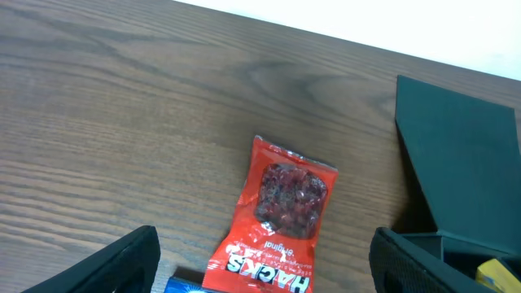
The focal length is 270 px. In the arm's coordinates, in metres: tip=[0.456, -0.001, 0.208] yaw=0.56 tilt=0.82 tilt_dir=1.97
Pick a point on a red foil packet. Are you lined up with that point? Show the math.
Red foil packet: at (261, 261)
Going straight down, the gripper lands at: (230, 242)
Gap right in the image ~ 0.032 m
Gap up in the image ~ -0.018 m
Image right, in the arm's axes = (cos(yaw), sin(yaw)) = (cos(0.56), sin(0.56)) = (0.847, 0.531)
Image up, in the arm's axes = (-sin(yaw), cos(yaw)) = (-0.531, 0.847)
Move = gap right * image right + gap up * image up = 0.032 * (0.847, 0.531) + (-0.018) * (-0.531, 0.847) = (0.037, 0.002) m
Goal = tip + move = (0.456, -0.001) + (0.037, 0.002) = (0.493, 0.001) m
Length of the move = sqrt(0.037**2 + 0.002**2) = 0.037 m
Lined up (within 0.02 m)? 0.037 >= 0.02, so no
